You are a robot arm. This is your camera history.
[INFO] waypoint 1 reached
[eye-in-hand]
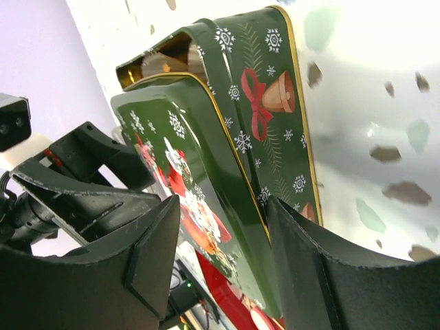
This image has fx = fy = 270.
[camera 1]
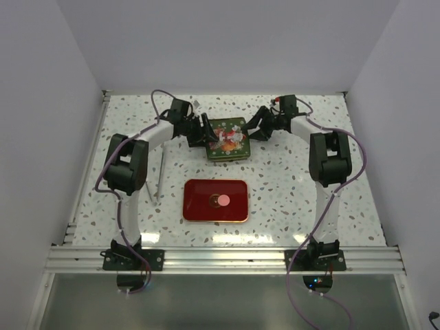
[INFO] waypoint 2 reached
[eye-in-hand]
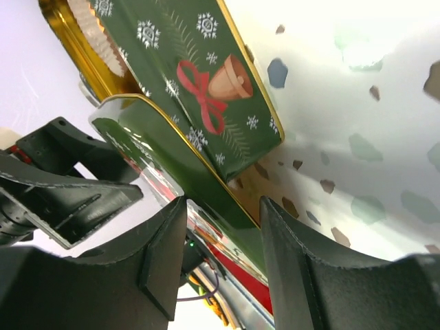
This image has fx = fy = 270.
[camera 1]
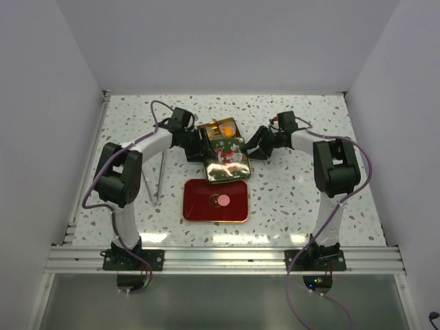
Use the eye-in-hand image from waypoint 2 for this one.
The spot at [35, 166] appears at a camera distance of 252 mm.
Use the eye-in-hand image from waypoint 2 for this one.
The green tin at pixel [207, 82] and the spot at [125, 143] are 57 mm apart.
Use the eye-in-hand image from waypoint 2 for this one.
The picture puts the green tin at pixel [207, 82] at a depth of 123 mm.
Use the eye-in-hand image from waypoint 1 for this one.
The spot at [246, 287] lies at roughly 184 mm from the camera.
